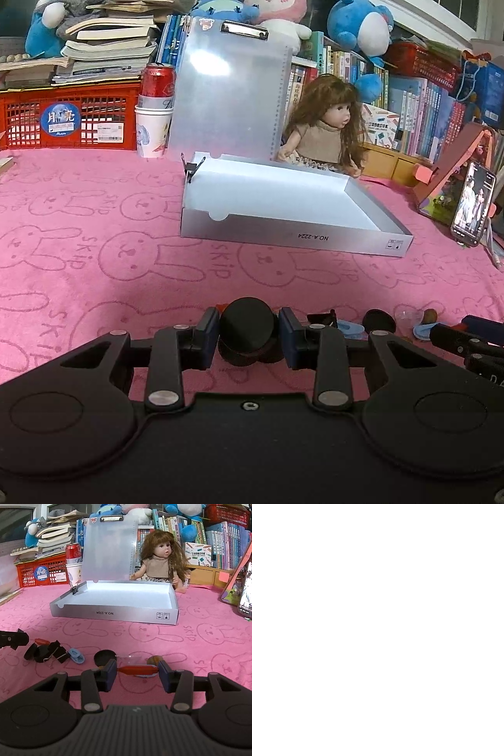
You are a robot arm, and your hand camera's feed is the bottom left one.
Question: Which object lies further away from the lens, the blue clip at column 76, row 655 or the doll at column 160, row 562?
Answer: Of the blue clip at column 76, row 655 and the doll at column 160, row 562, the one farther from the camera is the doll.

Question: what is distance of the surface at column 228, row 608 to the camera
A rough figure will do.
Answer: The surface at column 228, row 608 has a depth from the camera of 0.38 meters.

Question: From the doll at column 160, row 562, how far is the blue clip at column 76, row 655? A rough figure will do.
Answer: Straight-line distance, the doll at column 160, row 562 to the blue clip at column 76, row 655: 0.45 meters.

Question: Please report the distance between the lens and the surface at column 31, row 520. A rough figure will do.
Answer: In this image, the depth of the surface at column 31, row 520 is roughly 0.65 meters.

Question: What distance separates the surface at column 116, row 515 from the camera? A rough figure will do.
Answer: The scene depth at the surface at column 116, row 515 is 0.49 meters.

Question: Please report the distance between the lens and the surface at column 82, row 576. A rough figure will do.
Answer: Seen from the camera, the surface at column 82, row 576 lies at a depth of 0.58 meters.

